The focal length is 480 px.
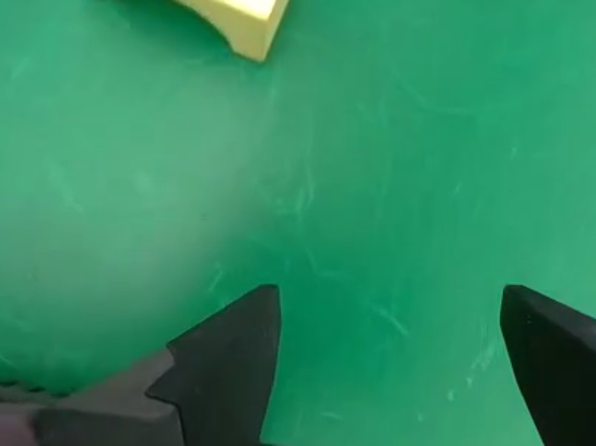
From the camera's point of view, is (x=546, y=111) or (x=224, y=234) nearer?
(x=224, y=234)

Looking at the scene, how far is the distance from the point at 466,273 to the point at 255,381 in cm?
11.4

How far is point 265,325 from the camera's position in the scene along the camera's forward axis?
0.094 metres

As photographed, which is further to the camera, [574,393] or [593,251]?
[593,251]

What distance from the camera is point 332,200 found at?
6.77 inches

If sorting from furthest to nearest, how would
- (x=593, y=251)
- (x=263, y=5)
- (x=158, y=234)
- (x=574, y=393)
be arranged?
(x=593, y=251)
(x=158, y=234)
(x=263, y=5)
(x=574, y=393)

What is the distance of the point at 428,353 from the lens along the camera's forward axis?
170 millimetres

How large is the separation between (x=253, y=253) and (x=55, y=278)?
0.204ft

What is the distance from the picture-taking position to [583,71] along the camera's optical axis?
0.191 m

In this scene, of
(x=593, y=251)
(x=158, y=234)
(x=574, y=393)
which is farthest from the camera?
(x=593, y=251)

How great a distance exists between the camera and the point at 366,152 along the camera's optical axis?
0.578 ft

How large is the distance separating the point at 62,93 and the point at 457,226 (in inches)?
5.71

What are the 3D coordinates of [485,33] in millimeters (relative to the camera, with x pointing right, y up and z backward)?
(76, 77, -188)

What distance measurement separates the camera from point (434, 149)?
18.2cm

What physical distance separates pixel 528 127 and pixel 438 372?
105mm

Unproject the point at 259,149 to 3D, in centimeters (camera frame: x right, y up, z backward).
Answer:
(-1.3, 2.6, -17.0)

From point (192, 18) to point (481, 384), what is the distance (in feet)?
0.554

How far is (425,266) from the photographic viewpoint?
0.572ft

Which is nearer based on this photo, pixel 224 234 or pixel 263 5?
pixel 263 5

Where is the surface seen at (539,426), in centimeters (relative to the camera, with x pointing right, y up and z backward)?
(4.6, -3.9, -8.6)

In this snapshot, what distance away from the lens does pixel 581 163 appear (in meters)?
0.189

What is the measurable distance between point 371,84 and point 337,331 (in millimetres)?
93

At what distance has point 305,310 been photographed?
16.7cm
